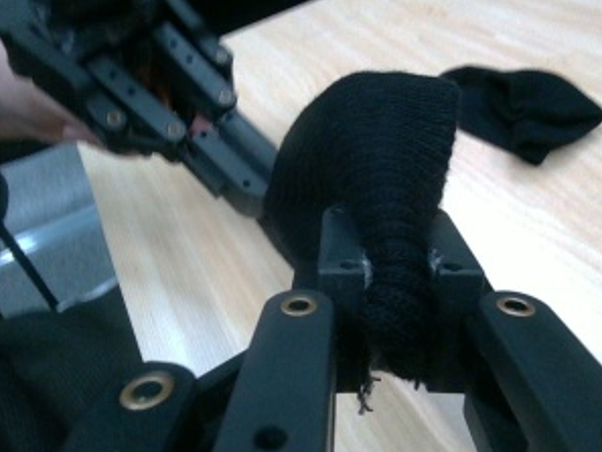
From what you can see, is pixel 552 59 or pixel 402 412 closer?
pixel 402 412

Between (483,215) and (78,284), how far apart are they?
1.151m

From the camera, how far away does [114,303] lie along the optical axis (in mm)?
324

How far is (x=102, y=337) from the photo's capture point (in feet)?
0.982

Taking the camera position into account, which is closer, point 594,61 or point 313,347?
point 313,347

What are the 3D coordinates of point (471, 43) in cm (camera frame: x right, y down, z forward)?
(17.0, -18.2, 42.2)

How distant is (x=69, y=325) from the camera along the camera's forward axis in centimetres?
31.1

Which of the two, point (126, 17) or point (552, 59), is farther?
point (552, 59)

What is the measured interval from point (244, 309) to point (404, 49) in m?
0.316

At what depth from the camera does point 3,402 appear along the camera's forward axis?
265 mm

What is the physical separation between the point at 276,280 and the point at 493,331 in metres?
0.222

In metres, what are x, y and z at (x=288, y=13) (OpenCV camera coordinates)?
(-0.014, -0.266, 0.548)

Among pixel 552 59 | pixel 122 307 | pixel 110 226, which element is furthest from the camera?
pixel 552 59

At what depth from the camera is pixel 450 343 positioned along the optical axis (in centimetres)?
7.7

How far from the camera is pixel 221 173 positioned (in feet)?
0.597

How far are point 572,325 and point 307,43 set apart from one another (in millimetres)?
392

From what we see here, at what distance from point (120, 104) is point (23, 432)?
18.8cm

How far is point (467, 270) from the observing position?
7.5 cm

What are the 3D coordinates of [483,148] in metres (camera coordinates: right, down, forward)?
(0.138, -0.058, 0.321)

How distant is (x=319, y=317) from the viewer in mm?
69

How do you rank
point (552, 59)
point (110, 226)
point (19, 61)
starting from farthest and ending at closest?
point (552, 59)
point (110, 226)
point (19, 61)

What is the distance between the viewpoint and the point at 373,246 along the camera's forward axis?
0.084 m

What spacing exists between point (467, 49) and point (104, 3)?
34.1cm
